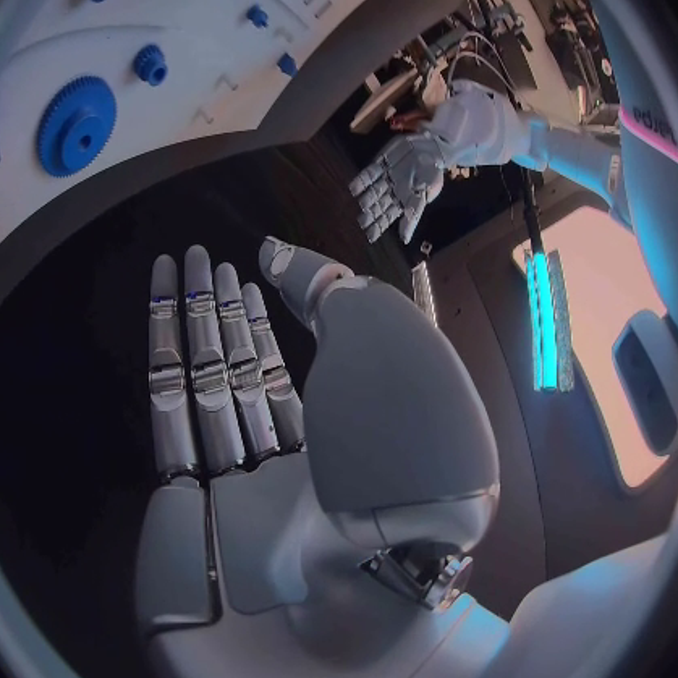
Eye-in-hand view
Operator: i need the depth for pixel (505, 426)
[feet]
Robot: 4 ft
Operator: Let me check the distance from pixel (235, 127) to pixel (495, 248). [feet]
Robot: 9 ft
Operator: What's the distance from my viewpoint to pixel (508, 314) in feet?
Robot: 5 ft
